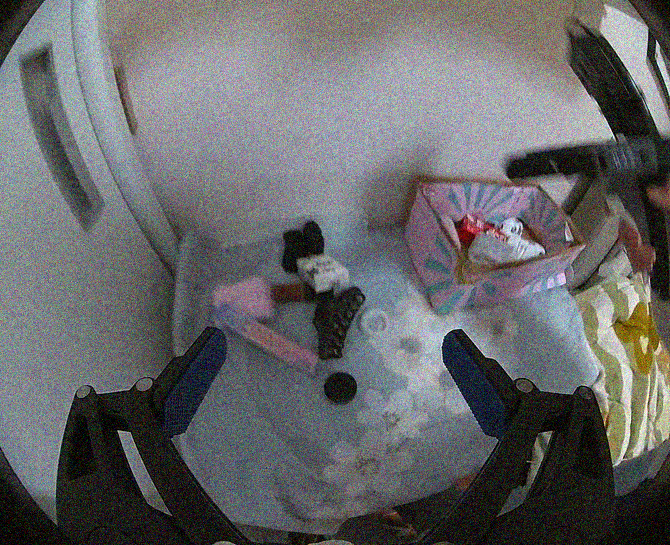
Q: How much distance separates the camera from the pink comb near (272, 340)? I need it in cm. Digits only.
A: 29.6
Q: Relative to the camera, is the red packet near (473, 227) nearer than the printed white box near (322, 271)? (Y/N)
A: N.
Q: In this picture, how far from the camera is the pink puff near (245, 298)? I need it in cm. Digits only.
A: 33.0
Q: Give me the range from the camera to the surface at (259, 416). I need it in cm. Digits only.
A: 25.2
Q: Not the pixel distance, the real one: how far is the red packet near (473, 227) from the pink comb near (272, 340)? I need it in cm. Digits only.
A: 37.0
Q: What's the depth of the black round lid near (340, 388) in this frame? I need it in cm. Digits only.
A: 27.1
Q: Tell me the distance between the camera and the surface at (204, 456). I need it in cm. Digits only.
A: 20.9
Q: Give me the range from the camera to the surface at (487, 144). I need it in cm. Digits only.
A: 32.5
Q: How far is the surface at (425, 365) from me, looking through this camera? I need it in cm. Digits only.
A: 30.0
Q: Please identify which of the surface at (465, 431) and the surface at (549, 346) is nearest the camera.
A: surface at (465, 431)
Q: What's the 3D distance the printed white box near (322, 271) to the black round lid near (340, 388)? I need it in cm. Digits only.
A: 15.2
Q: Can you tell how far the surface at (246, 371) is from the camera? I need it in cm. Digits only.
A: 28.4
